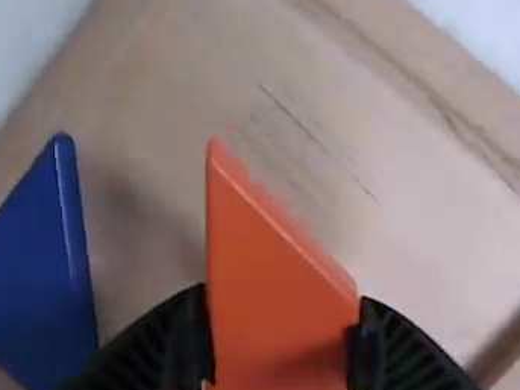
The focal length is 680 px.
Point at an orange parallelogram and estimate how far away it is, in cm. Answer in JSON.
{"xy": [258, 252], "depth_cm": 11.2}
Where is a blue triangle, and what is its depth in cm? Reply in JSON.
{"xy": [18, 267], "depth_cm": 14.5}
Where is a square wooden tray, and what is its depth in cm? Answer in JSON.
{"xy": [457, 81], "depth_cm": 13.4}
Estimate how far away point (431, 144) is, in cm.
13.8
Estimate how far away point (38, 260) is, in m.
0.144
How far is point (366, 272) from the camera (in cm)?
14.3
